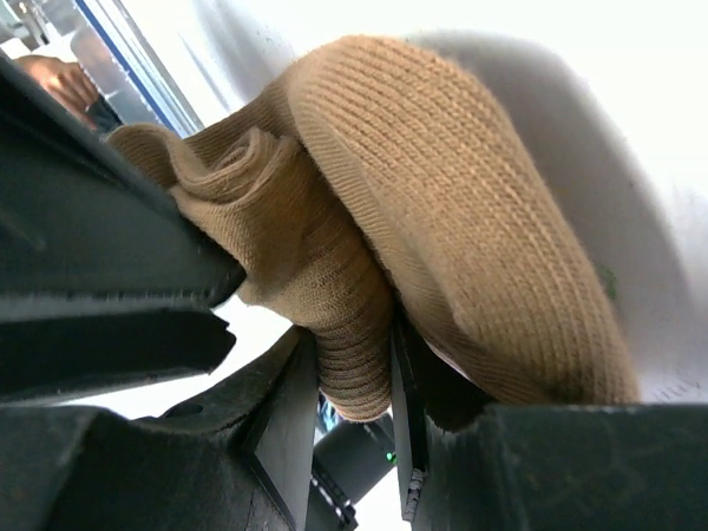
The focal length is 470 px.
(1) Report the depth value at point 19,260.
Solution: 8.1 centimetres.
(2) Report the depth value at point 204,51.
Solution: 15.8 centimetres.
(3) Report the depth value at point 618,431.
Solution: 3.2 centimetres.
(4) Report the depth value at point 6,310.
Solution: 7.9 centimetres.
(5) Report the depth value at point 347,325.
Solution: 12.5 centimetres.
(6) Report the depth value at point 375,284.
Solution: 12.6 centimetres.
